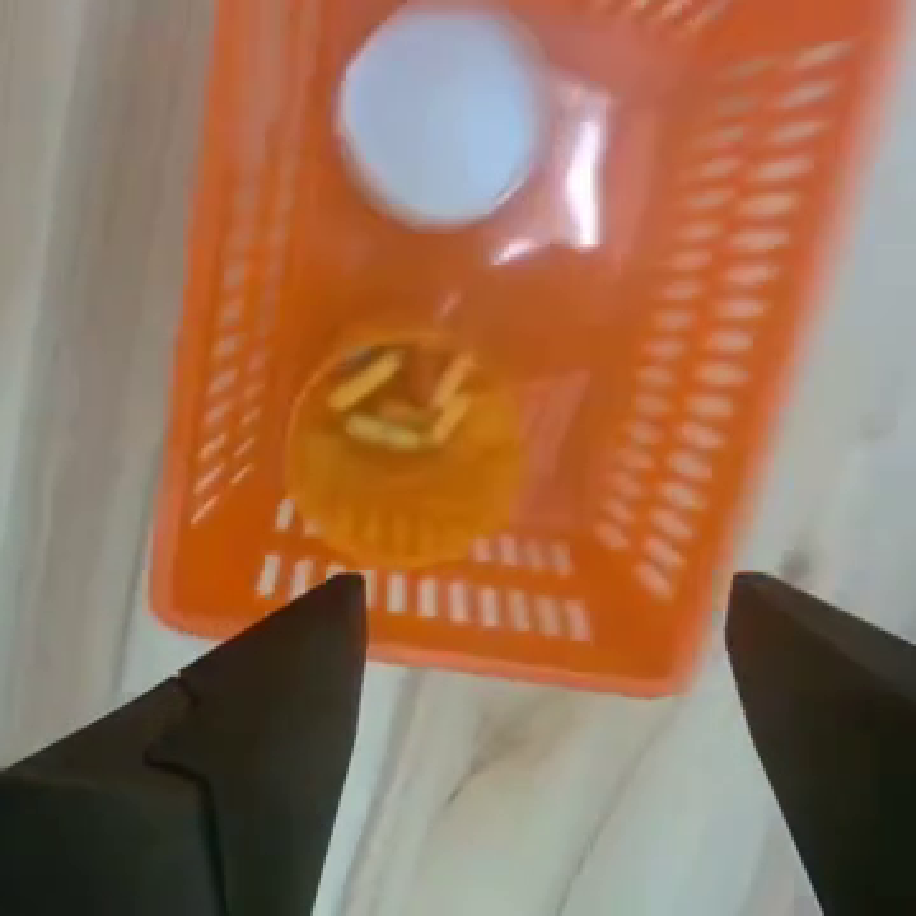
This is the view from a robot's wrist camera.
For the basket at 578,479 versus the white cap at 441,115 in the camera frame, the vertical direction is down.
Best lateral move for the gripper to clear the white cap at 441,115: right.
